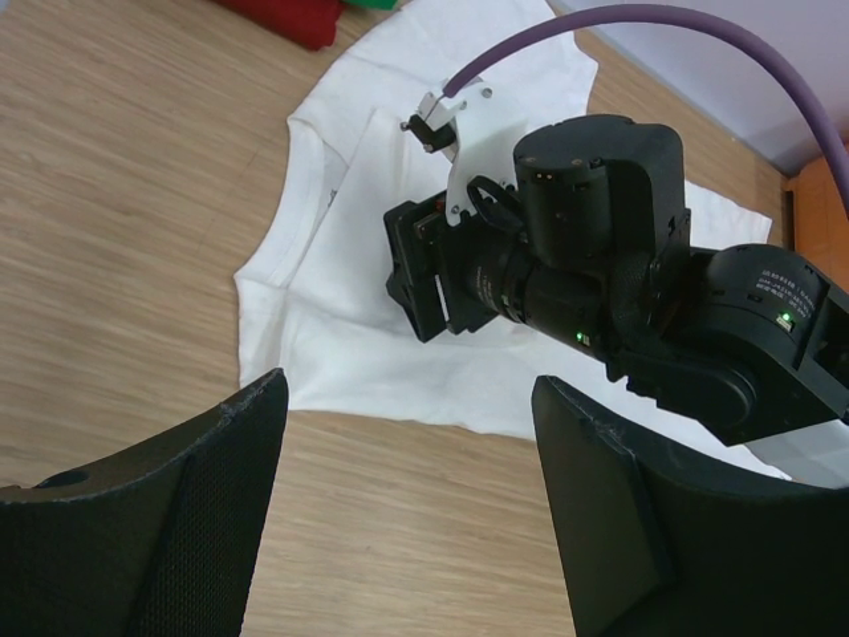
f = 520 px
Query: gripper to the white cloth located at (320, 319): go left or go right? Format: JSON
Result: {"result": "left"}
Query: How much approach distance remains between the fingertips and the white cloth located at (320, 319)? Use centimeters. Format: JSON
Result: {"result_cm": 17.5}
